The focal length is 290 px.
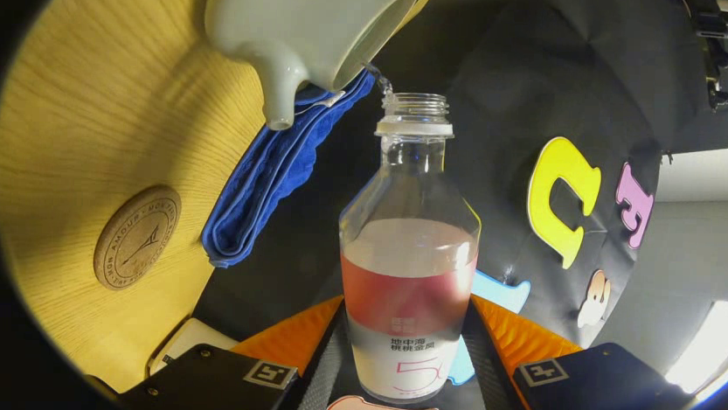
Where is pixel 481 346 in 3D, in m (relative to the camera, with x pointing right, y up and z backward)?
(0.045, -0.068, -0.095)

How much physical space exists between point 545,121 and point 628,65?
370mm

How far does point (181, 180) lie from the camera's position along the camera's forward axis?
0.139 meters

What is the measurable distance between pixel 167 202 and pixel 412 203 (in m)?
0.135

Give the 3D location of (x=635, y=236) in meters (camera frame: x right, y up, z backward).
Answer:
(1.053, -0.187, -0.709)

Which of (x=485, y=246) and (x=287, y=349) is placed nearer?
(x=287, y=349)

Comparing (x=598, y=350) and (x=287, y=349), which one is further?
(x=287, y=349)

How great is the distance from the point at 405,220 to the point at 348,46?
0.066m

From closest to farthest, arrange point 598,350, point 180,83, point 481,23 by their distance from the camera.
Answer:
point 598,350, point 180,83, point 481,23

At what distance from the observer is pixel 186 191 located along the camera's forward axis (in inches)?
6.11

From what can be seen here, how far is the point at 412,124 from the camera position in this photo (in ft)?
0.320

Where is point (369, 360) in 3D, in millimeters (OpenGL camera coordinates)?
(-1, -89, -121)

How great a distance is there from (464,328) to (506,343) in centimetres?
3.8

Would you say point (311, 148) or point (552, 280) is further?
point (552, 280)

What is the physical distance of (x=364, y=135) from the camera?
1.660 ft

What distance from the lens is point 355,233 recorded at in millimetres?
104

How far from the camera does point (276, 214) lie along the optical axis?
0.479 metres

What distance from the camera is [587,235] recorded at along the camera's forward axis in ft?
2.118

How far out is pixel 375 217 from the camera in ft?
0.333

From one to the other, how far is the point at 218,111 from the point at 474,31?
21.48 inches

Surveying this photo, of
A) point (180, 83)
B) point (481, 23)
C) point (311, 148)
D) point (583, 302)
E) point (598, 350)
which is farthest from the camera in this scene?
point (583, 302)

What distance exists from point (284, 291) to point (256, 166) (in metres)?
0.335

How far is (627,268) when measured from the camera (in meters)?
0.748
